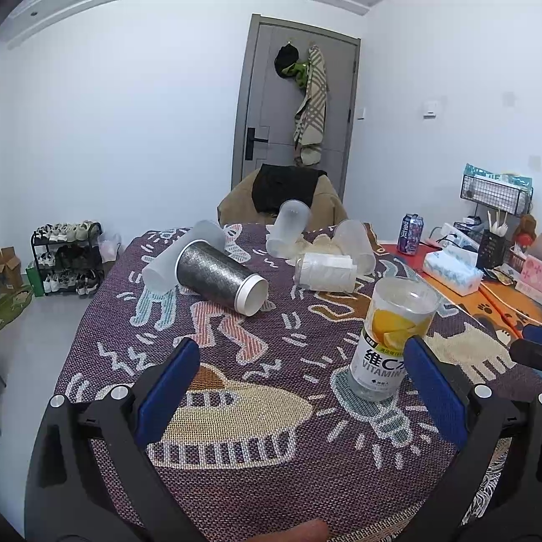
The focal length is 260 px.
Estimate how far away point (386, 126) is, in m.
1.42
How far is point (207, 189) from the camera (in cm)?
168.3
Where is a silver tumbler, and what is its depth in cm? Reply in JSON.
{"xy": [222, 277], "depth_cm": 35.3}
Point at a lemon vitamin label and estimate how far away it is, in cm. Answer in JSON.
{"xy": [392, 338], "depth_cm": 20.6}
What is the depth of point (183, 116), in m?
1.39
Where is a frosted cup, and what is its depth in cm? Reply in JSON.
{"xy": [176, 257], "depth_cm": 39.7}
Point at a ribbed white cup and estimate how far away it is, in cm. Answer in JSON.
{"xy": [326, 272], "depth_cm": 43.1}
